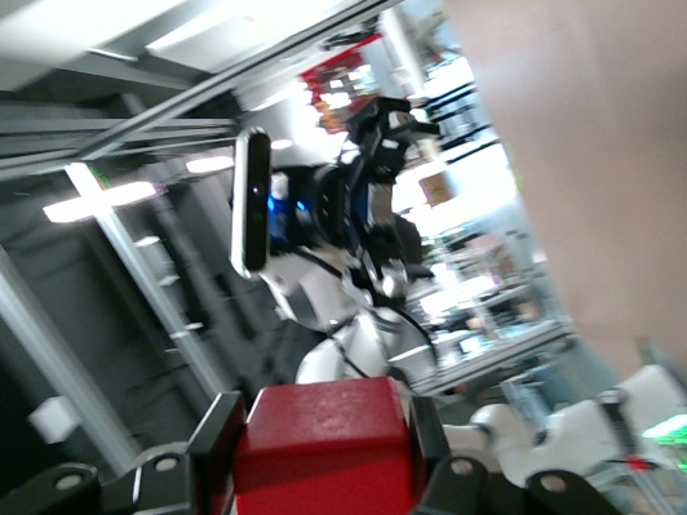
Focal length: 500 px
Prompt: If I'm looking through this camera, how far away is the spot at (x=415, y=123)?
a: 2901mm
b: 690mm
c: 336mm
d: 1415mm
Response: c

Prompt: When you look at this photo, can you tell me which of the two, the red block at (x=322, y=457) or the spot at (x=131, y=505), is positioned farther away from the camera that took it?
a: the red block at (x=322, y=457)
b: the spot at (x=131, y=505)
Response: a

Prompt: How long would a straight line from the spot at (x=131, y=505) to the red block at (x=322, y=457) be?
a: 12mm
b: 97mm
c: 48mm
d: 23mm
Response: c

Prompt: What's the distance from my viewpoint to the spot at (x=678, y=54)?
a: 516mm
b: 284mm
c: 935mm
Response: a

Prompt: Guess how far the spot at (x=532, y=231) is from the lens.
a: 1607mm
b: 2423mm
c: 3654mm
Response: a

Prompt: From this vantage point, how far off is the spot at (x=683, y=302)?
a: 1320mm
b: 766mm
Response: b

Prompt: closer one? the spot at (x=549, y=177) / the spot at (x=647, y=30)
a: the spot at (x=647, y=30)
b: the spot at (x=549, y=177)
Response: a

